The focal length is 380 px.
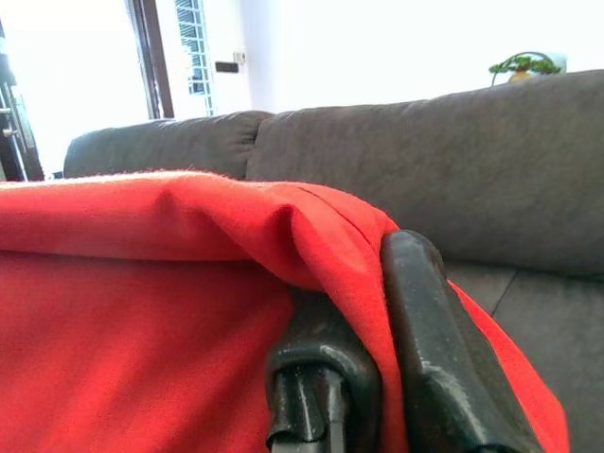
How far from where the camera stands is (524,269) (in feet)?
1.325

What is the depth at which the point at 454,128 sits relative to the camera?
0.415m

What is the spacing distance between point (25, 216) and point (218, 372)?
0.058m

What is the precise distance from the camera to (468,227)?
0.414 metres

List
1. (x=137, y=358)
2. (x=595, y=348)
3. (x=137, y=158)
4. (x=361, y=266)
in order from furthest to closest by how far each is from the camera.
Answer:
(x=137, y=158) → (x=595, y=348) → (x=137, y=358) → (x=361, y=266)

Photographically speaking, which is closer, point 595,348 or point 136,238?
point 136,238

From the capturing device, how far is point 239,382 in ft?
0.284

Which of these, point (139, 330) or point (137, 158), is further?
point (137, 158)

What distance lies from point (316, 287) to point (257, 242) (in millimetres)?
13

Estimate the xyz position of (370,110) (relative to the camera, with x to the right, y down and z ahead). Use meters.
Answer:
(0.089, -0.151, 0.495)

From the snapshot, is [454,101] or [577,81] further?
[454,101]

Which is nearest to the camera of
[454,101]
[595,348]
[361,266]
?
[361,266]

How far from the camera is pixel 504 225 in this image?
393mm

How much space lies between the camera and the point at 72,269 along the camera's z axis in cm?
10.0

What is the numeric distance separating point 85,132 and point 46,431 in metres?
0.941

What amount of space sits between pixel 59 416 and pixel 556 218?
1.354 feet

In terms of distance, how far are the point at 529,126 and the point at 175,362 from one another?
40.3 centimetres

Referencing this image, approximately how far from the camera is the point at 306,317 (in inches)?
2.40

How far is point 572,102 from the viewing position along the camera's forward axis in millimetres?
360

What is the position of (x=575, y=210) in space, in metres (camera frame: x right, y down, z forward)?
(0.257, -0.015, 0.356)

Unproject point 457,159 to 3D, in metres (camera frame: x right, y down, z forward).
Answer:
(0.167, -0.072, 0.409)

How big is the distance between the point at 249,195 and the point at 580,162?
39.5cm

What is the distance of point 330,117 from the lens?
1.722 ft
